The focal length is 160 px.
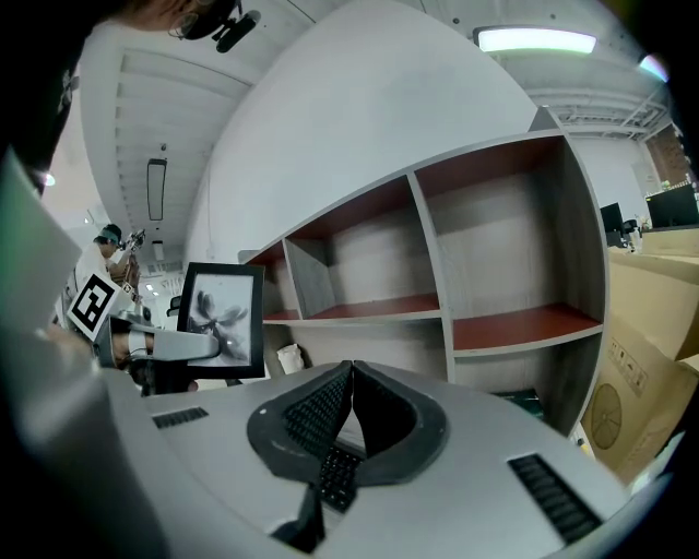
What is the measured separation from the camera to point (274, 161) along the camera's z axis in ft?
1.88

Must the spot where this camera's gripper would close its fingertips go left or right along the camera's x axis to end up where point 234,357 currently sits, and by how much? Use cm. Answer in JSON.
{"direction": "left", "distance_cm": 13.9}

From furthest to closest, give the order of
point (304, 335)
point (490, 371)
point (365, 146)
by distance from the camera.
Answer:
point (304, 335)
point (365, 146)
point (490, 371)

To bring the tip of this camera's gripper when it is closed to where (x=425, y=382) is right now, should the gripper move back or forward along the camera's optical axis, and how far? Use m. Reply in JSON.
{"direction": "back", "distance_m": 0.034}

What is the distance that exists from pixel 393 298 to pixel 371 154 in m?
0.37

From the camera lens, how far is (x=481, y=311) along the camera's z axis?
28.5 cm

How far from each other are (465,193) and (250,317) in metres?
0.43

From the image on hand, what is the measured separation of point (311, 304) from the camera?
1.343ft

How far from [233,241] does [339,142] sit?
0.85m

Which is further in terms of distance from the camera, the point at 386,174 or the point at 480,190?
the point at 386,174

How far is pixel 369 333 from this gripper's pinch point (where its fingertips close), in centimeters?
34.8

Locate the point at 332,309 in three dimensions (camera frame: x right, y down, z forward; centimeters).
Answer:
(-5.2, 8.0, 43.1)

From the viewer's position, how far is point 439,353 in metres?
0.34

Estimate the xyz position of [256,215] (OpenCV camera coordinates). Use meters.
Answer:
(-0.450, -0.300, 0.683)

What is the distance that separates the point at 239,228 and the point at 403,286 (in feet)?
3.00

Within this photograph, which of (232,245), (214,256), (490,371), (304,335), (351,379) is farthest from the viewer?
(214,256)

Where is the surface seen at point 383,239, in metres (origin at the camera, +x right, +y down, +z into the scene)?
(0.075, -0.094, 0.381)

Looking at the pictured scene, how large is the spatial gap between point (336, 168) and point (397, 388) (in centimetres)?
51.5

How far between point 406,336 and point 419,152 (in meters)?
0.43

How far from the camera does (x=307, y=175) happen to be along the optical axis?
0.48 metres

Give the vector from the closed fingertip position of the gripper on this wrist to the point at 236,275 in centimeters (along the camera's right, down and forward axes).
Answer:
(-15.8, -5.8, 10.0)

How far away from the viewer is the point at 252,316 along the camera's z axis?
198mm

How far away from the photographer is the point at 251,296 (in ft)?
0.68

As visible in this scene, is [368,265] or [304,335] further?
[304,335]

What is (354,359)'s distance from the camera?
48.1 centimetres

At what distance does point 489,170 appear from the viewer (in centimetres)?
20.5

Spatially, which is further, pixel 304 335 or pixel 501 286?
pixel 304 335
